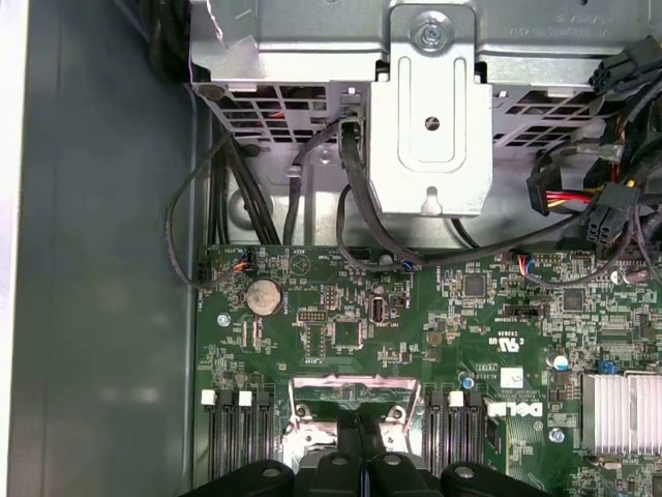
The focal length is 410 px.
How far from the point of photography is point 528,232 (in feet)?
0.832

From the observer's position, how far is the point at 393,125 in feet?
0.525

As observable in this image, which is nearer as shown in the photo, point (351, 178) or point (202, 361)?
point (351, 178)

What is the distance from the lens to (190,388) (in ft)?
0.766

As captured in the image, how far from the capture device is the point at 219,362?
0.239m

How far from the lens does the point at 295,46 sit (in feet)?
0.532

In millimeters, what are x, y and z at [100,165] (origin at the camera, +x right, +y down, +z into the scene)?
(-81, -31, 143)

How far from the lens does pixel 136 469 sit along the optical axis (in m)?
0.174

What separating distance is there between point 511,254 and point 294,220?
0.129 meters

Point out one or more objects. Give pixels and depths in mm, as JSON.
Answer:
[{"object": "green circuit board", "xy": [341, 312], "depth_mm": 239}]

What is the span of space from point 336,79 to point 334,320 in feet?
0.435

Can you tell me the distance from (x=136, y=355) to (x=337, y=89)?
0.141 metres

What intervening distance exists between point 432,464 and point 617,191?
17.1cm

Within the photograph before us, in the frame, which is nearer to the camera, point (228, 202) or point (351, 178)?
point (351, 178)

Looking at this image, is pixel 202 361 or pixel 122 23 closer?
pixel 122 23

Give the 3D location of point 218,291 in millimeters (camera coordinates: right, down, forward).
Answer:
(-66, 23, 241)

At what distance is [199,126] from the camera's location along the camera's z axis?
0.780 ft

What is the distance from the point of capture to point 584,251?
23.9cm
